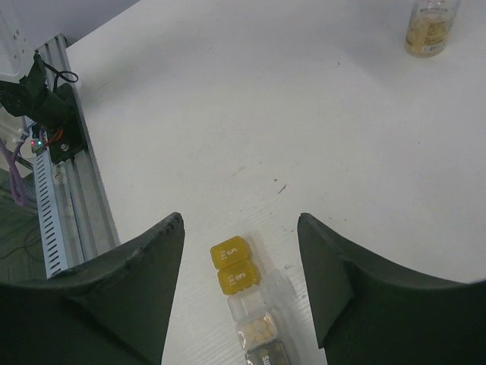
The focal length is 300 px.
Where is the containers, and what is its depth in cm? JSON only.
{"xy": [241, 270], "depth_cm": 32.7}
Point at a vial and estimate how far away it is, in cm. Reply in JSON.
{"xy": [431, 26], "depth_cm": 36.5}
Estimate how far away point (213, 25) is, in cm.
56.8
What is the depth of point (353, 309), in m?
0.077
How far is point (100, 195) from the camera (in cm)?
47.1
